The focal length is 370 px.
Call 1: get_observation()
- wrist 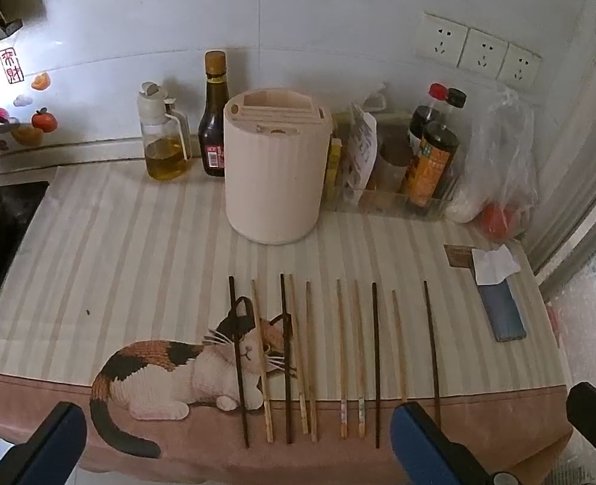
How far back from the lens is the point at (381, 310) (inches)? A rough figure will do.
20 inches
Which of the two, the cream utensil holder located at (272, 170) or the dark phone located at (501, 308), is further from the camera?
the dark phone
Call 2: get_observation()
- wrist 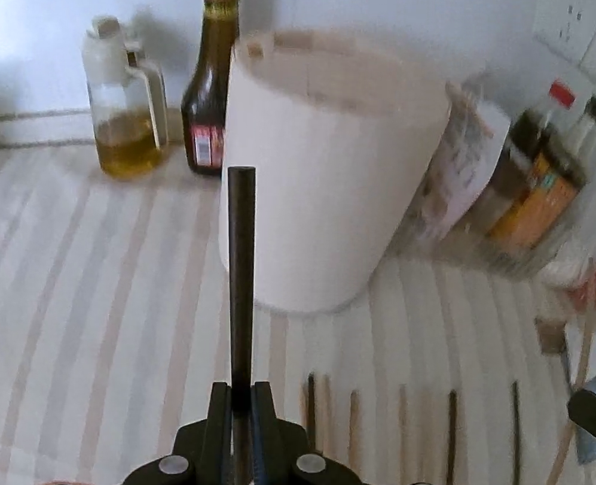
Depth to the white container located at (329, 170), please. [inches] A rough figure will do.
8 inches
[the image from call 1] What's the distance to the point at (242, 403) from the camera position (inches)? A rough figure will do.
16 inches
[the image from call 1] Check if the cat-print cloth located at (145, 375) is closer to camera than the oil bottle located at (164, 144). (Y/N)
Y
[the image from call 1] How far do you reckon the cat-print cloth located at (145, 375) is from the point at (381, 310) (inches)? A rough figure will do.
13 inches
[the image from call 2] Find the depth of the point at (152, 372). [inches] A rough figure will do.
10 inches
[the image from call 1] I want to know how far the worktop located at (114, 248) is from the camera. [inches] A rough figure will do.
21 inches
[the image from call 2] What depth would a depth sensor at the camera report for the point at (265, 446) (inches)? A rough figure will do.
3 inches
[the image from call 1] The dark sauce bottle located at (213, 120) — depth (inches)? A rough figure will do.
22 inches
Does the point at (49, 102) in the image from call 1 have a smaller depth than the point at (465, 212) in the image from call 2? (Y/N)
N
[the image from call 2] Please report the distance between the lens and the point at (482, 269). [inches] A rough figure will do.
16 inches
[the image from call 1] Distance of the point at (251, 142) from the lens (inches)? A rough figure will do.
17 inches
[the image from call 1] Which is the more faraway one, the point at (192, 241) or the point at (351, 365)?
the point at (192, 241)
